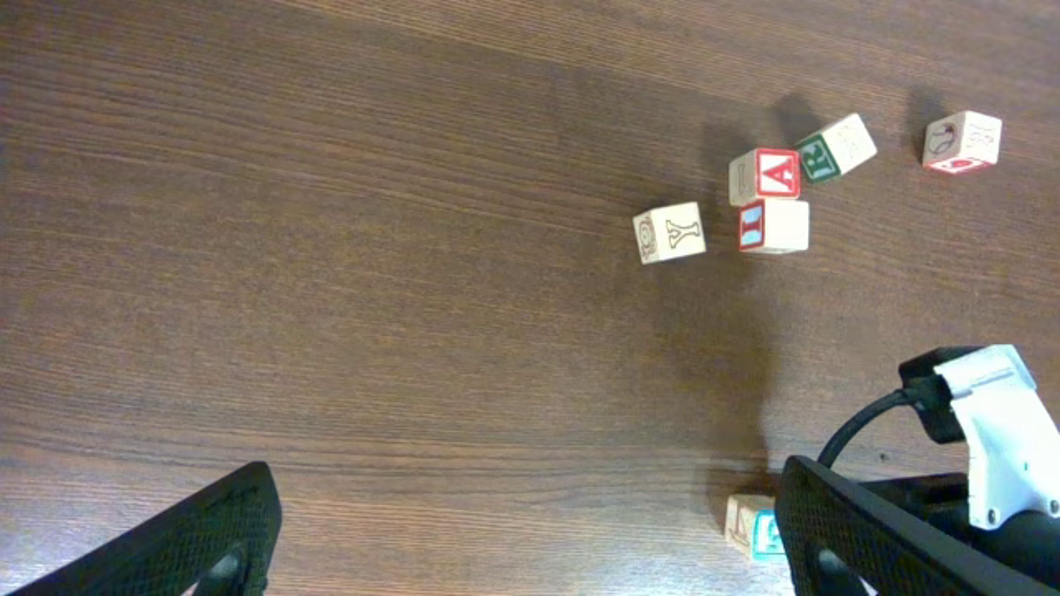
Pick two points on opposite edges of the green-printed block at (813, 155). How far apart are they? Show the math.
Physical span ≈ 2.9 cm
Edge pixels: (806, 140), (826, 180)
Span in pixels = sqrt((826 - 806)^2 + (180 - 140)^2) = 45 px
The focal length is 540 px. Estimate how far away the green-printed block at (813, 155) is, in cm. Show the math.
Distance = focal length * physical span / span in pixels = 540 * 2.9 / 45 = 34.8 cm
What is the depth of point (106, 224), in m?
0.290
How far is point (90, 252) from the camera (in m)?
0.288
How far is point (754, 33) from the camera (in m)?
0.363
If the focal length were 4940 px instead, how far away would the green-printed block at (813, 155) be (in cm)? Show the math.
Distance = focal length * physical span / span in pixels = 4940 * 2.9 / 45 = 318.4 cm
